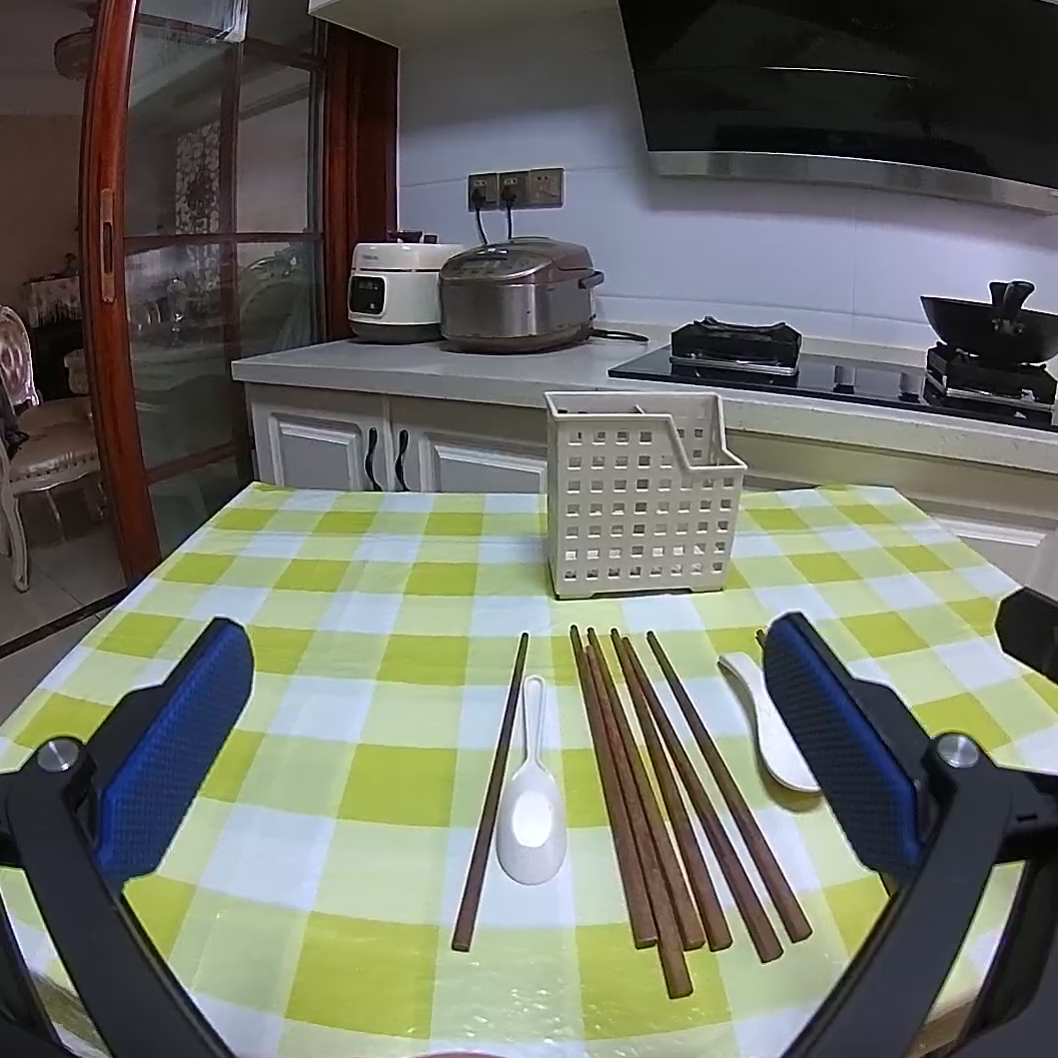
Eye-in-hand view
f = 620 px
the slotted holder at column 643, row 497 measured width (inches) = 6
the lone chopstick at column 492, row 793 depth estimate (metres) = 0.28
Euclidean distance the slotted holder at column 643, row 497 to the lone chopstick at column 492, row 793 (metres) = 0.24
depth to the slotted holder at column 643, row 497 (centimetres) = 45
